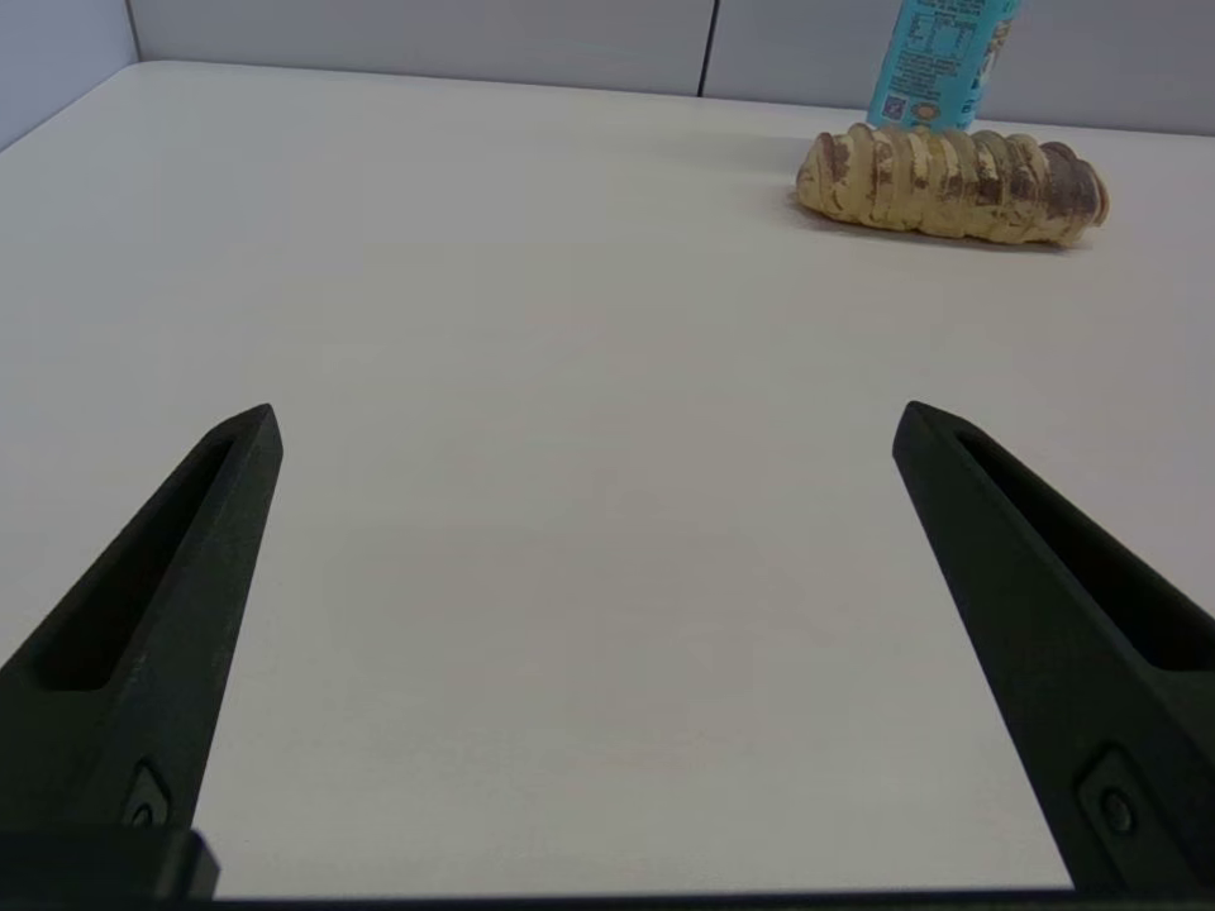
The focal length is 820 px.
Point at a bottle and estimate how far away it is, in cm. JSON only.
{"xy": [933, 86], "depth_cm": 45.4}
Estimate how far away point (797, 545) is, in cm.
25.0
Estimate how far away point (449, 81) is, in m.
0.57
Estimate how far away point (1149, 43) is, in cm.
55.3
